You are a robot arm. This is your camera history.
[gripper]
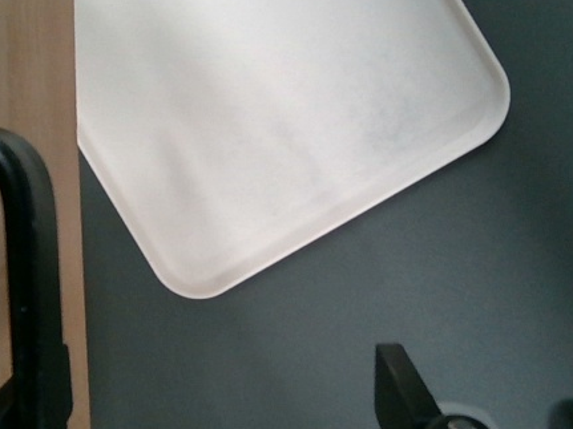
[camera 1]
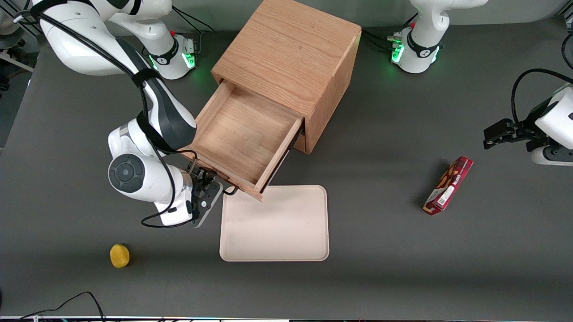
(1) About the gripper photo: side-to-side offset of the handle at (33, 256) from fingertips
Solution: Left by 1.4 in.
